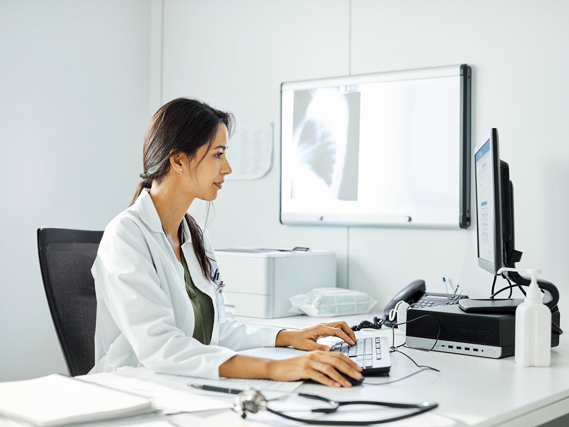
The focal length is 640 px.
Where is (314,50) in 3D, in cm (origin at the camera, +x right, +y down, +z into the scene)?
(13, -68, 268)

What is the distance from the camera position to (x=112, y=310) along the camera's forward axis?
1453mm

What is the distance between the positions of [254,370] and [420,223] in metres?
1.30

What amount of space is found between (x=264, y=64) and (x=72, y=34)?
2.95 feet

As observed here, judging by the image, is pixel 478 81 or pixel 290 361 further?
pixel 478 81

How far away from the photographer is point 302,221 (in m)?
2.68

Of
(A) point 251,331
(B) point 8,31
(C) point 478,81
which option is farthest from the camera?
(B) point 8,31

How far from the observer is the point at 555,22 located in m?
2.12

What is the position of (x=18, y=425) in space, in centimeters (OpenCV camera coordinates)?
(-39, 31, 94)

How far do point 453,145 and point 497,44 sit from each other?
0.38 metres

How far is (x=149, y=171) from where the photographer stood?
5.56ft

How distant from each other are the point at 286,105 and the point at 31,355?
5.13 ft

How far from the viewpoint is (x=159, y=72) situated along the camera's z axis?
127 inches

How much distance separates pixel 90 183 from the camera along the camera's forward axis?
120 inches

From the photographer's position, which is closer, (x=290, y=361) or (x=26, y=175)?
(x=290, y=361)

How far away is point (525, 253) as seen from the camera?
7.13 feet

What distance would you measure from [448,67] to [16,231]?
6.23 feet

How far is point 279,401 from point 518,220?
4.61 feet

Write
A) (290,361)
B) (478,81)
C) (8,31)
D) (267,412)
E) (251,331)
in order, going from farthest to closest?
(8,31)
(478,81)
(251,331)
(290,361)
(267,412)

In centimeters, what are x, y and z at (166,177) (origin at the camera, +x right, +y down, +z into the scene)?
(-31, -9, 168)

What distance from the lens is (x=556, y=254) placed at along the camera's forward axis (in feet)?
6.91

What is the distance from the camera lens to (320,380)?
118cm

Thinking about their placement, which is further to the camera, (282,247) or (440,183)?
(282,247)
